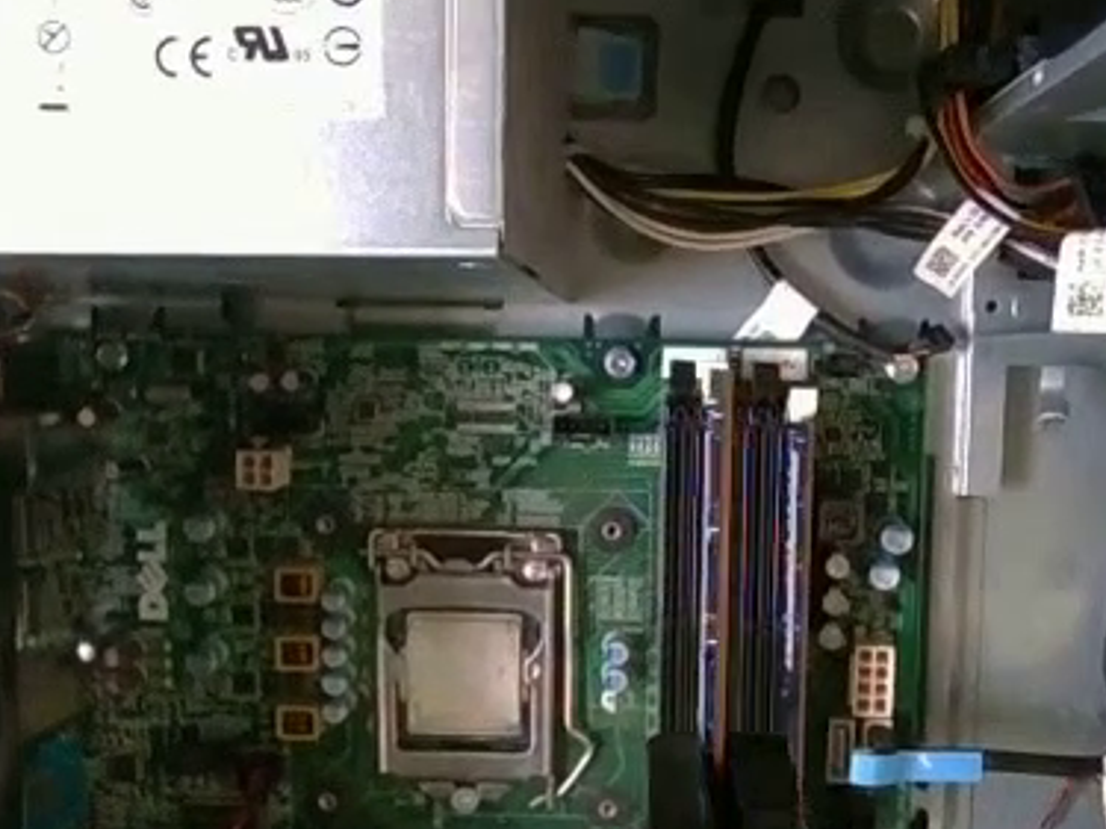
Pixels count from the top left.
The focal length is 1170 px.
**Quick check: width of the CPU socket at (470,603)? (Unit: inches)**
2.0 in

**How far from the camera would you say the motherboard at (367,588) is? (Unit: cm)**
30.5 cm

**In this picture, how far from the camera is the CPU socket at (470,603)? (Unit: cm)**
30.2 cm

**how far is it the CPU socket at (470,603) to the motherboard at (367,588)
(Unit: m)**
0.028 m

